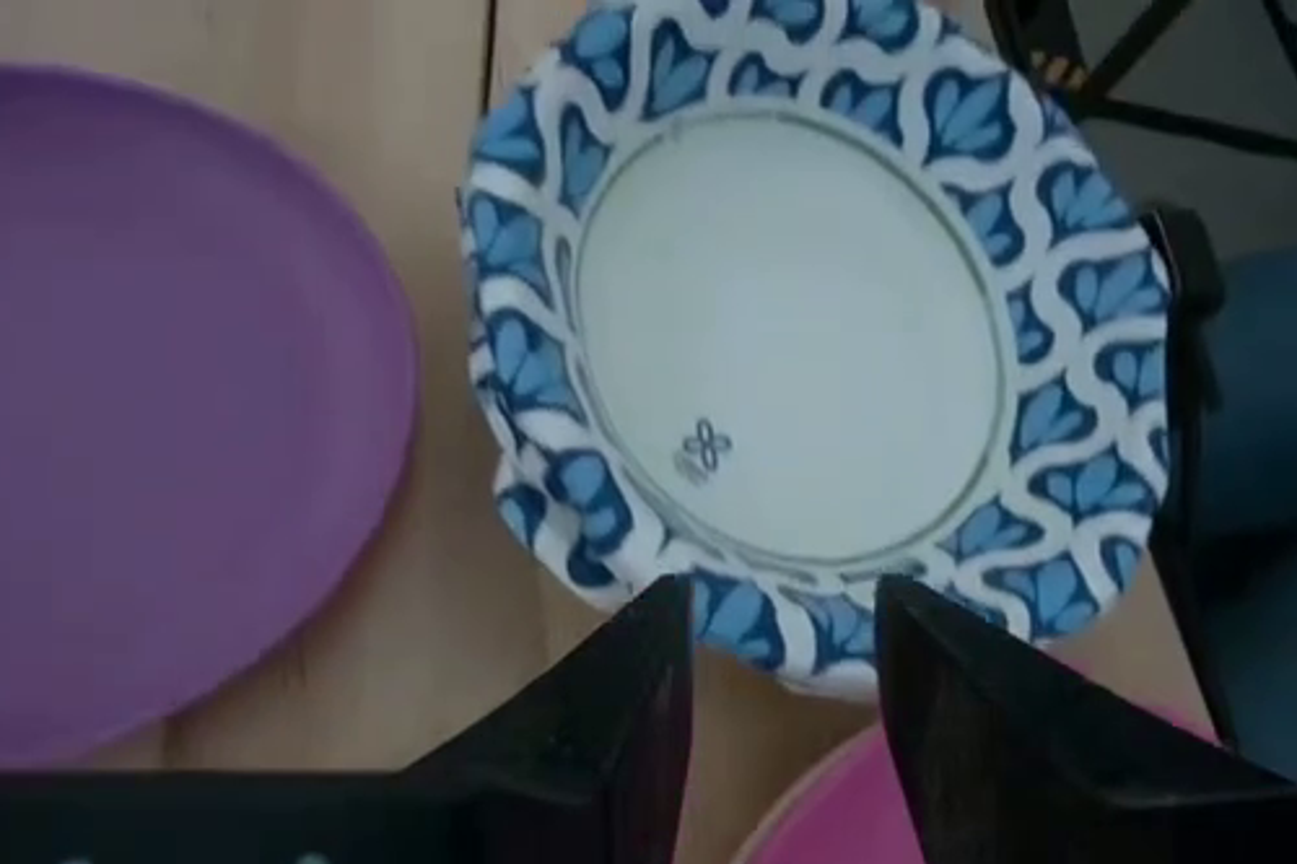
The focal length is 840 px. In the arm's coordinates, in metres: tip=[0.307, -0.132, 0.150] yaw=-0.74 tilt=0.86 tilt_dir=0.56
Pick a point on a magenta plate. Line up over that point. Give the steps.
Magenta plate: pixel (841, 852)
Spot straight below the gripper: (595, 777)
Error right in the image ≈ 0.059 m
Error up in the image ≈ -0.021 m
Image right, in the arm's axes = (cos(yaw), sin(yaw)) = (cos(-0.74), sin(-0.74)) = (0.738, -0.674)
Image up, in the arm's axes = (-sin(yaw), cos(yaw)) = (0.674, 0.738)
Move = error right * image right + error up * image up = 0.059 * (0.738, -0.674) + (-0.021) * (0.674, 0.738) = (0.029, -0.055) m
New position = tip + move = (0.307, -0.132) + (0.029, -0.055) = (0.336, -0.187) m
Length of the move = sqrt(0.029^2 + (-0.055)^2) = 0.062 m
Lined up to begin with (within 0.02 m)? 0.062 >= 0.02, so no
